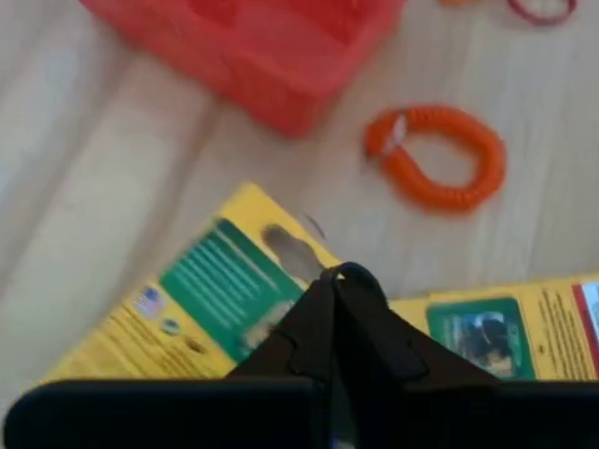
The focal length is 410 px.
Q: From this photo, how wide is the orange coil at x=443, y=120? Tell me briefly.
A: Best guess: 51 mm.
